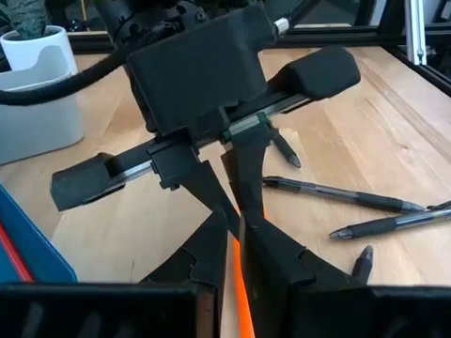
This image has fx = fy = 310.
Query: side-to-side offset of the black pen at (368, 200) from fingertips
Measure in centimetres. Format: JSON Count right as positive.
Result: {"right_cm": 13.0}
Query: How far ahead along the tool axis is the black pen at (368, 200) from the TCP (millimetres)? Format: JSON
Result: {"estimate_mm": 141}
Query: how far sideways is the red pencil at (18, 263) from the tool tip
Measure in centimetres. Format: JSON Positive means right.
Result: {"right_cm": -14.8}
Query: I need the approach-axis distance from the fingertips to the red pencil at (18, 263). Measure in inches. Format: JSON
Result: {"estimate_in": 3.5}
